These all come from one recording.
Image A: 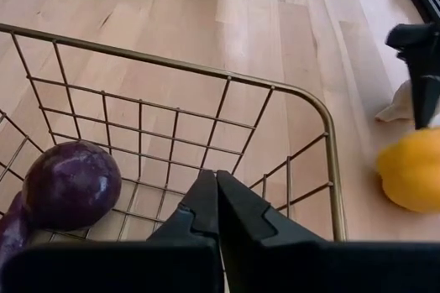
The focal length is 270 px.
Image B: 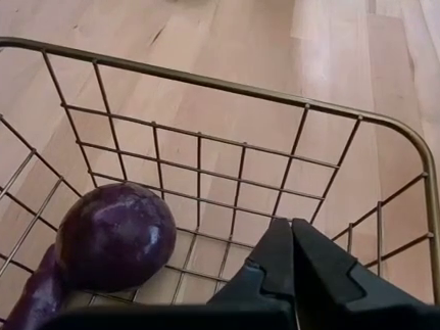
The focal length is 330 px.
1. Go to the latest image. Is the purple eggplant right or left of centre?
left
